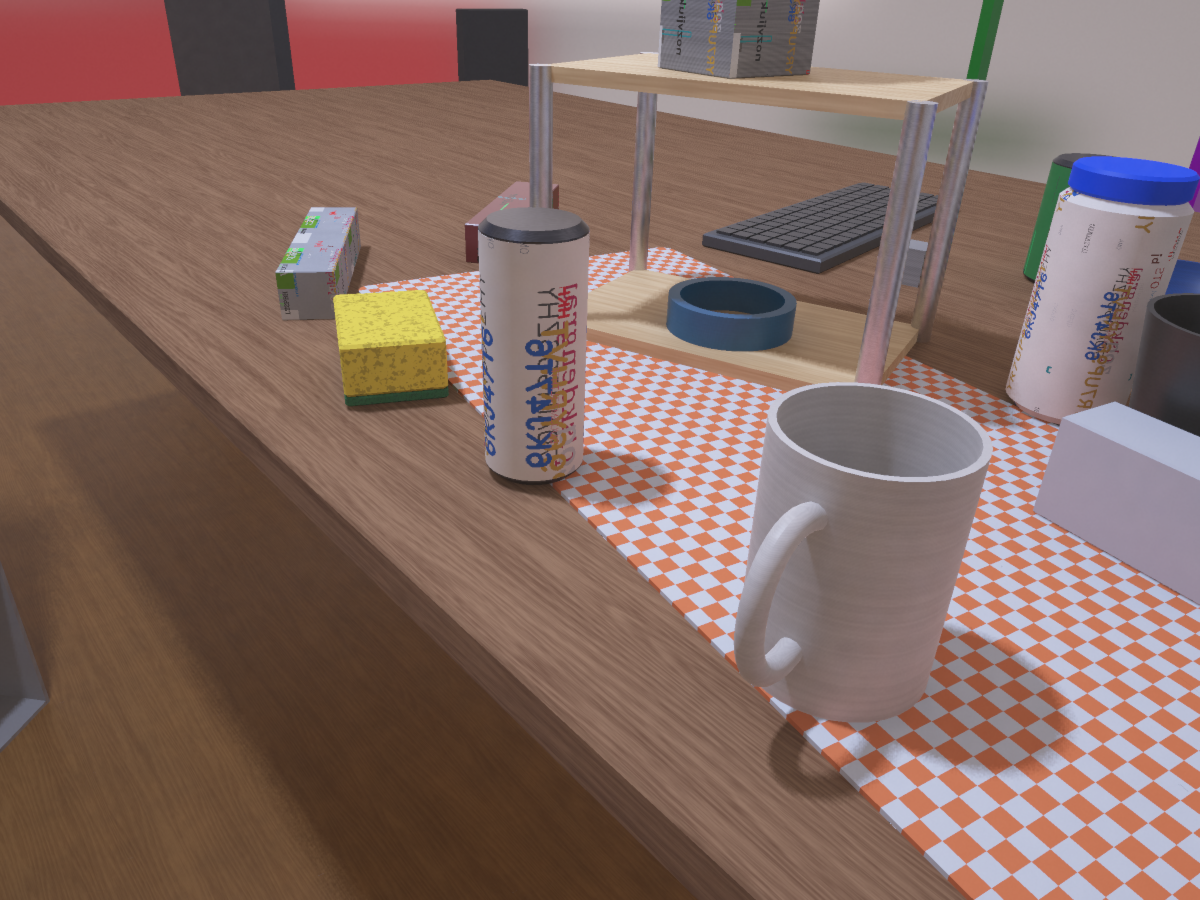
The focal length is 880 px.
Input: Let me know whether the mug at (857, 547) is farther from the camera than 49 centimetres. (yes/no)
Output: no
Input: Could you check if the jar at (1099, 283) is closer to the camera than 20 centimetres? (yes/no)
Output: no
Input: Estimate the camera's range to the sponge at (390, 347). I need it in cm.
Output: 52.7 centimetres
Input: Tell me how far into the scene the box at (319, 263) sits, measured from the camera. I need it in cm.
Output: 67.0 centimetres
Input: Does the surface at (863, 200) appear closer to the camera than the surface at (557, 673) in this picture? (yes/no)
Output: no
